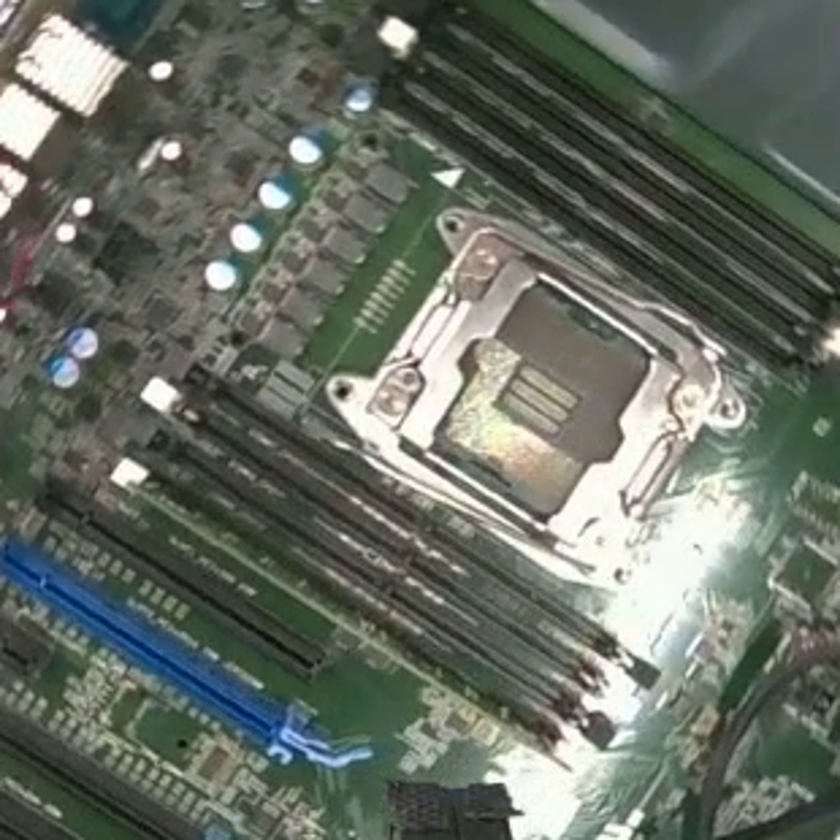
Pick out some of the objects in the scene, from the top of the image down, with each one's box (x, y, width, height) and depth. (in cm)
black RAM slot: [409, 51, 426, 277]; 30.0 cm
black RAM slot: [390, 79, 415, 290]; 29.9 cm
silver CPU socket: [328, 209, 404, 376]; 30.1 cm
black RAM slot: [195, 420, 409, 268]; 29.5 cm
black RAM slot: [38, 474, 290, 206]; 28.7 cm

